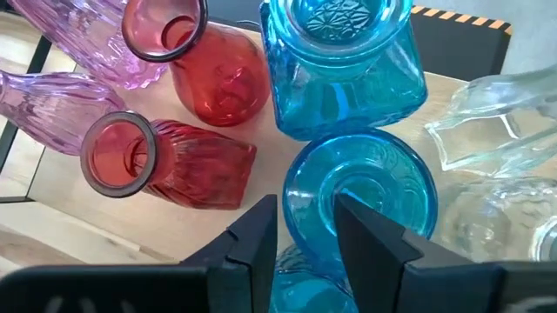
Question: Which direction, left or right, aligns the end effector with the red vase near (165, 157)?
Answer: left

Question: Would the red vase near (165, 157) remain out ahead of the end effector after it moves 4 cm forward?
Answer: no

